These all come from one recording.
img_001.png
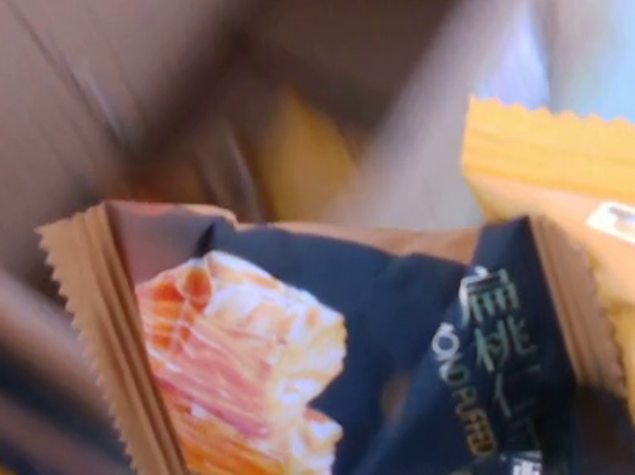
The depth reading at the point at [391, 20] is 20.2 in.
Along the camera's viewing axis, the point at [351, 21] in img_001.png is 20.3 in out.
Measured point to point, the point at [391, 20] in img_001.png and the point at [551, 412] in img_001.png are 17.0 in apart.
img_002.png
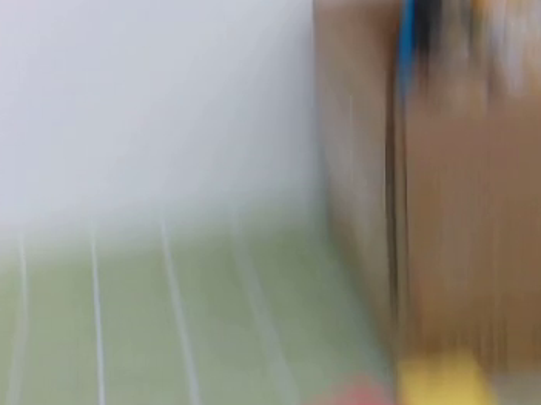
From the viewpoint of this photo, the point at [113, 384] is 20.7 in away.
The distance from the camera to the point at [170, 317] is 23.1 in.
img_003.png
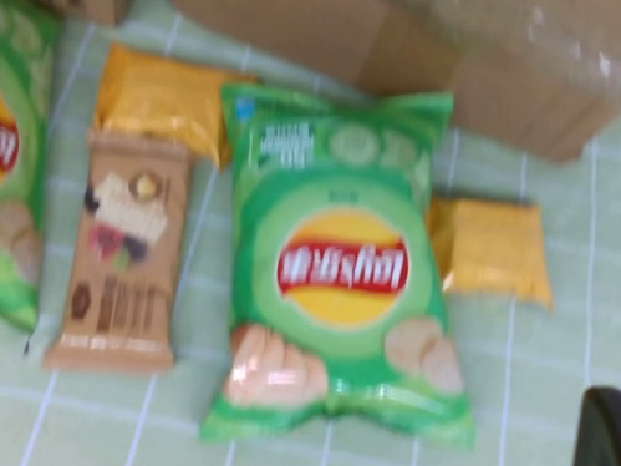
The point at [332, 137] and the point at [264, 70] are 4.1 in apart.
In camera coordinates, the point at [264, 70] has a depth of 19.1 in.
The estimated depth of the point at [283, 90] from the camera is 17.5 in.
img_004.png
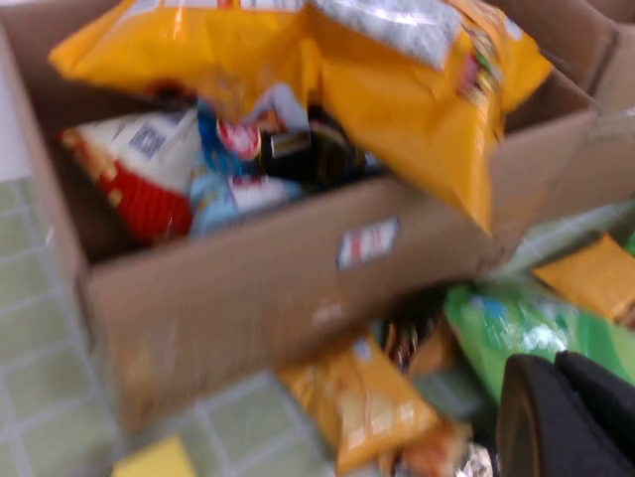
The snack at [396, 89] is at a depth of 11.2 in.
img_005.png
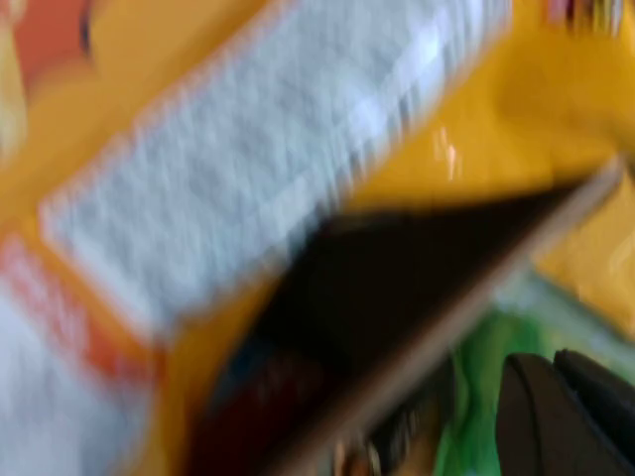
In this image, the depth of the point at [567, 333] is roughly 12.6 in.
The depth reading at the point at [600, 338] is 12.6 in.
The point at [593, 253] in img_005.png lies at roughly 12.5 in from the camera.
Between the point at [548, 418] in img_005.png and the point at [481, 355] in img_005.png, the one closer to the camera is the point at [548, 418] in img_005.png.
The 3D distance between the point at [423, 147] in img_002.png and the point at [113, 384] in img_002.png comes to 9.1 in.
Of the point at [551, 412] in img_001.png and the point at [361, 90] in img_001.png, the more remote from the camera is the point at [361, 90] in img_001.png.
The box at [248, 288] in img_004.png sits 11.8 in from the camera.
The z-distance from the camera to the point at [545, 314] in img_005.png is 12.8 in.
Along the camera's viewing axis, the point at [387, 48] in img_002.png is 24.2 in out.
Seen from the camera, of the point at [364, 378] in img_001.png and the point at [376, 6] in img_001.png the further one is the point at [376, 6] in img_001.png.
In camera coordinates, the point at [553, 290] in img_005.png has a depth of 12.9 in.
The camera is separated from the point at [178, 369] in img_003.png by 15.7 in.
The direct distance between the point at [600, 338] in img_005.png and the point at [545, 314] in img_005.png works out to 1.2 in.
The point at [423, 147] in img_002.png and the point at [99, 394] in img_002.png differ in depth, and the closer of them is the point at [423, 147] in img_002.png.
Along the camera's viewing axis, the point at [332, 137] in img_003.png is 16.0 in out.
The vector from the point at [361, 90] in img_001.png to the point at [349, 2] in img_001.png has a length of 2.2 in.
